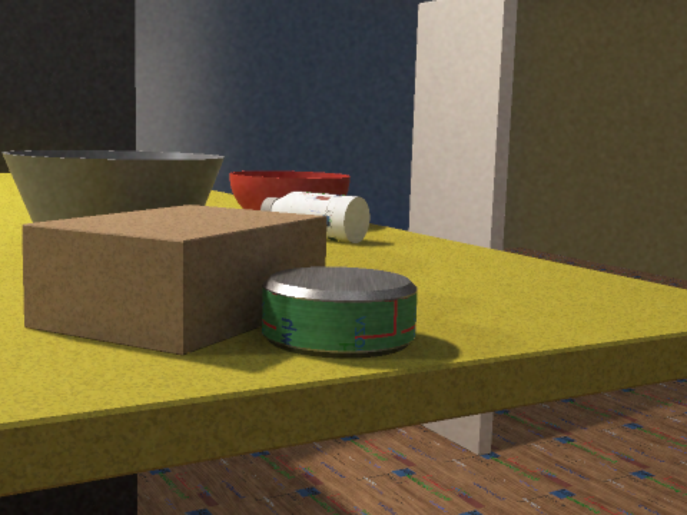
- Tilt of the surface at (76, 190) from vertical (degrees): 21 deg
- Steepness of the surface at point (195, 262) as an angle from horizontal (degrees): 90 deg
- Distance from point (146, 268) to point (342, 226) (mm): 434 mm
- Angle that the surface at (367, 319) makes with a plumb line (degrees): 0 deg
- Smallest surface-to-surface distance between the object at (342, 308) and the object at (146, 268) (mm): 9 mm
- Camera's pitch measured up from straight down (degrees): 81 deg
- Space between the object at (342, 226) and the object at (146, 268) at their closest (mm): 265 mm
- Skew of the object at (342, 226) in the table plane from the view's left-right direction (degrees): 35 deg
